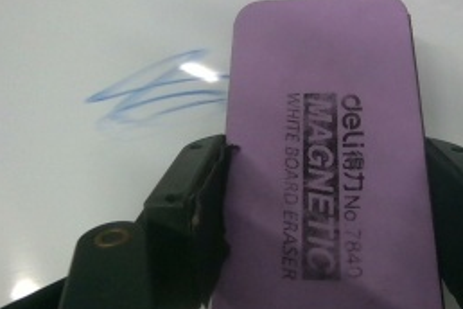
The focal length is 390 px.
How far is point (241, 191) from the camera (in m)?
0.09
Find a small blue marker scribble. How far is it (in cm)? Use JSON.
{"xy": [165, 88], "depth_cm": 14.2}
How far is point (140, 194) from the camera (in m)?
0.13
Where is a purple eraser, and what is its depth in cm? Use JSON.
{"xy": [327, 297], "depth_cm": 7.6}
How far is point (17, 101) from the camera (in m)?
0.15
